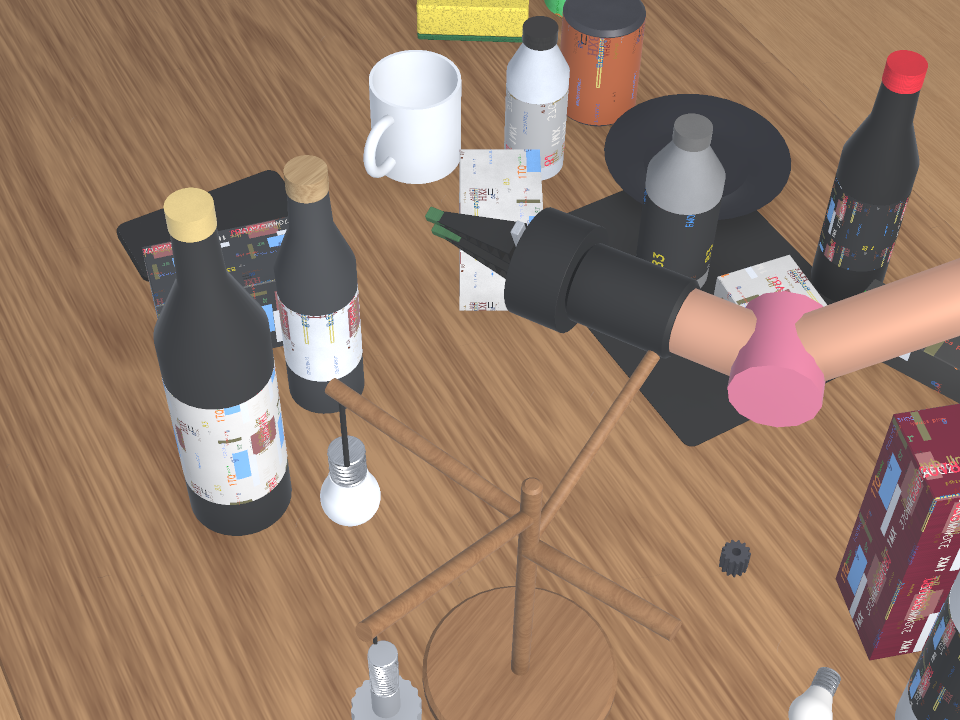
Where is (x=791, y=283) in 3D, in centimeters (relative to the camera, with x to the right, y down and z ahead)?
(25.6, -6.3, 126.8)

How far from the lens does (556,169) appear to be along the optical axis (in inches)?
54.59

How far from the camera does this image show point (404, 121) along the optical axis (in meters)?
1.326

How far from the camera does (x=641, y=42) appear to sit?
1383 mm

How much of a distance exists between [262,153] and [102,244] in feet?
0.566

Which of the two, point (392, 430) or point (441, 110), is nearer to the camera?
point (392, 430)

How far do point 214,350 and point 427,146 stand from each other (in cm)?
42.2

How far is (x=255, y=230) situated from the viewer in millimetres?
1231

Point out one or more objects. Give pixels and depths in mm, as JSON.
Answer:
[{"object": "bottle", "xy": [872, 185], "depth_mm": 1191}]

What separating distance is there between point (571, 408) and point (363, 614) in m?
0.243

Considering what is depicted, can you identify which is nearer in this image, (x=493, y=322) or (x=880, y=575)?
(x=880, y=575)

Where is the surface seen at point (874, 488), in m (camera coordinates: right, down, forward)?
(0.261, 0.085, 1.021)

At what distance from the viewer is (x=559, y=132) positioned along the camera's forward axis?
1.354 meters

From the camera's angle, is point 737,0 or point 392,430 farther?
point 737,0

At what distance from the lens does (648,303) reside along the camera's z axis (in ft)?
3.354

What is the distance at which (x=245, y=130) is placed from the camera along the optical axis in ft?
4.671

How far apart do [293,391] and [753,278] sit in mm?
387

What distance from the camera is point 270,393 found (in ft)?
3.440
